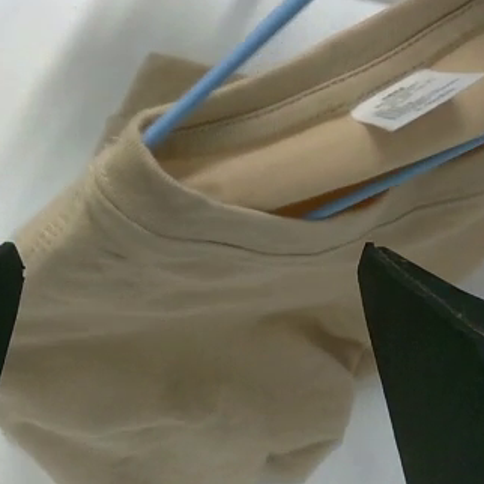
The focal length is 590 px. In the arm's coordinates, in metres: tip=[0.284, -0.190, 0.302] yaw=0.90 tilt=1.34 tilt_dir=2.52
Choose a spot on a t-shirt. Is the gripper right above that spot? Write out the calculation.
T-shirt: at (181, 338)
Spot straight below the gripper: (293, 401)
Error right in the picture ~ -0.025 m
Error up in the picture ~ -0.001 m
Picture right, in the arm's axes = (cos(yaw), sin(yaw)) = (cos(0.90), sin(0.90)) = (0.622, 0.783)
Picture up, in the arm's axes = (-sin(yaw), cos(yaw)) = (-0.783, 0.622)
Move = error right * picture right + error up * picture up = -0.025 * (0.622, 0.783) + (-0.001) * (-0.783, 0.622) = (-0.015, -0.020) m
Target = tip + move = (0.284, -0.190) + (-0.015, -0.020) = (0.269, -0.210) m
Length of the move = sqrt((-0.015)**2 + (-0.020)**2) = 0.025 m
Lined up (within 0.02 m)? 0.025 >= 0.02, so no
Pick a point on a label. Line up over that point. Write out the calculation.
Label: at (418, 99)
Spot straight below the gripper: (293, 401)
Error right in the picture ~ 0.065 m
Error up in the picture ~ 0.049 m
Picture right, in the arm's axes = (cos(yaw), sin(yaw)) = (cos(0.90), sin(0.90)) = (0.622, 0.783)
Picture up, in the arm's axes = (-sin(yaw), cos(yaw)) = (-0.783, 0.622)
Move = error right * picture right + error up * picture up = 0.065 * (0.622, 0.783) + 0.049 * (-0.783, 0.622) = (0.002, 0.081) m
Target = tip + move = (0.284, -0.190) + (0.002, 0.081) = (0.286, -0.109) m
Length of the move = sqrt(0.002**2 + 0.081**2) = 0.081 m
Lined up to begin with (within 0.02 m)? 0.081 >= 0.02, so no
